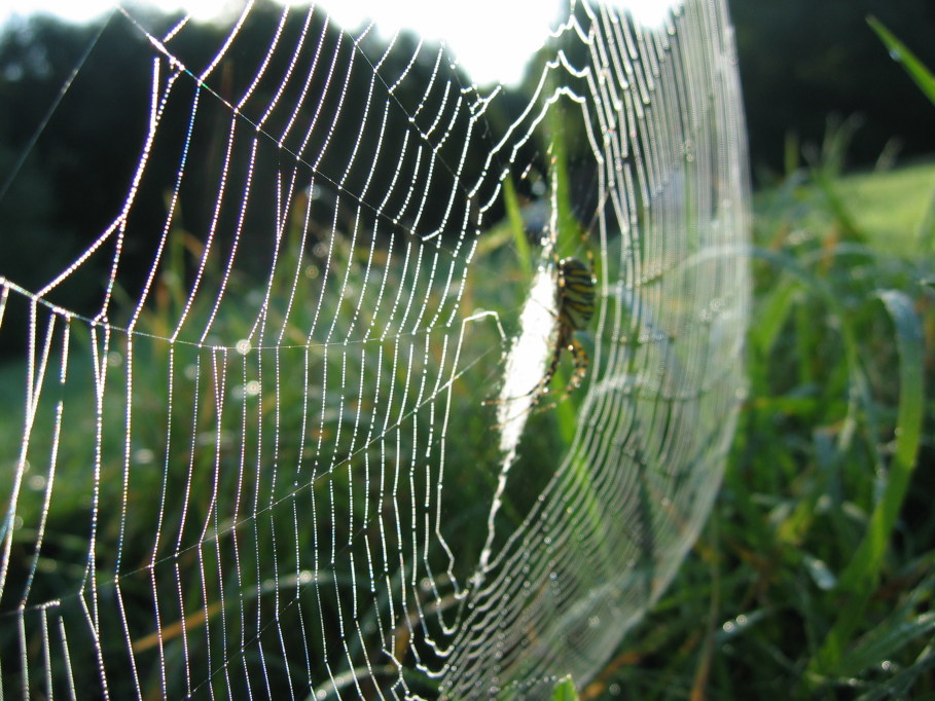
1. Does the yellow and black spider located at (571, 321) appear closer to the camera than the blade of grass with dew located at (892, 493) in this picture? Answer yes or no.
Yes.
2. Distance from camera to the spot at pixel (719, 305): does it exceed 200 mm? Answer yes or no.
Yes.
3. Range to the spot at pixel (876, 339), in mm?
536 mm.
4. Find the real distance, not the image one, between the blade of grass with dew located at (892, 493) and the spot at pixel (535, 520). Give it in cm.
9.6 cm.
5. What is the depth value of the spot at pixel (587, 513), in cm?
34.0 cm.
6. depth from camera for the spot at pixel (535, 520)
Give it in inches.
13.5 in.
